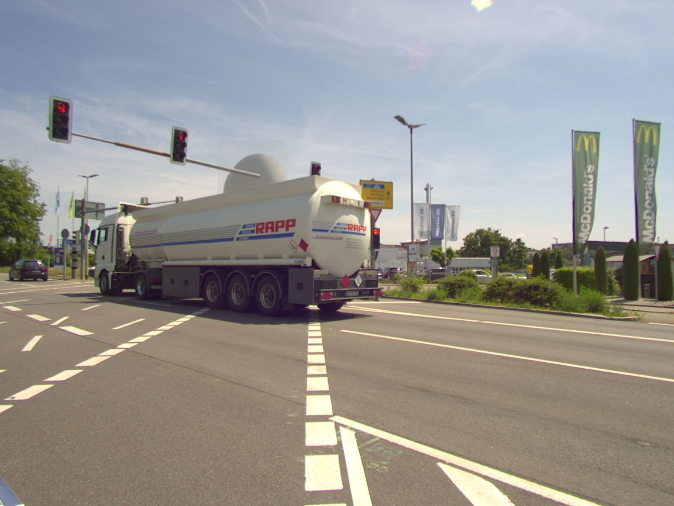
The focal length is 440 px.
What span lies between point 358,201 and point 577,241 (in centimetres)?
1980

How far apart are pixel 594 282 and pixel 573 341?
19595 millimetres

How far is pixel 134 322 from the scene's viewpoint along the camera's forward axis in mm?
11329

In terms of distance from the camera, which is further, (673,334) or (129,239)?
(129,239)

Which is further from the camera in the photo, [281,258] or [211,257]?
[211,257]

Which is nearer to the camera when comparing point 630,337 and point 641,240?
point 630,337

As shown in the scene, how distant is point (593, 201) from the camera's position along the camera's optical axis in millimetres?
24629

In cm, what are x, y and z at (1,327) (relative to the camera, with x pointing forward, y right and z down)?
(1009, -791, 172)

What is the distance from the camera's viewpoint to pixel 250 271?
1158 centimetres

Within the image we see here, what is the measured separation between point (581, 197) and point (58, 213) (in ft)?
204

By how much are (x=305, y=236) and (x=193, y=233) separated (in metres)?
5.19

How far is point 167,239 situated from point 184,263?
5.10 ft

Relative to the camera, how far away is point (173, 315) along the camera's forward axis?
12796 millimetres

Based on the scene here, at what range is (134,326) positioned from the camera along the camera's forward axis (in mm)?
10291

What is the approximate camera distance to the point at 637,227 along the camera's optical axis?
22.6 meters

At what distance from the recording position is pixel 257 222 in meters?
11.5

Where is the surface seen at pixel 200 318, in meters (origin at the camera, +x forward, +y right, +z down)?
(11.98, -3.78, 1.76)

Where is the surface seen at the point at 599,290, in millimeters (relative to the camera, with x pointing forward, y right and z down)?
(25856, 15294, 2115)

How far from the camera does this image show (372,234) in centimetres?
1027

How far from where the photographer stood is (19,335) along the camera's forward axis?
898 centimetres

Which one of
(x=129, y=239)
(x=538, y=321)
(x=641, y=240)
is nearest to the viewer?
(x=538, y=321)

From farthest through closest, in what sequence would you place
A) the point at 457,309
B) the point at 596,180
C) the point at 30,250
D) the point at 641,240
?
the point at 30,250 → the point at 596,180 → the point at 641,240 → the point at 457,309

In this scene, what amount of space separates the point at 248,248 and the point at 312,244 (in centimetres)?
243
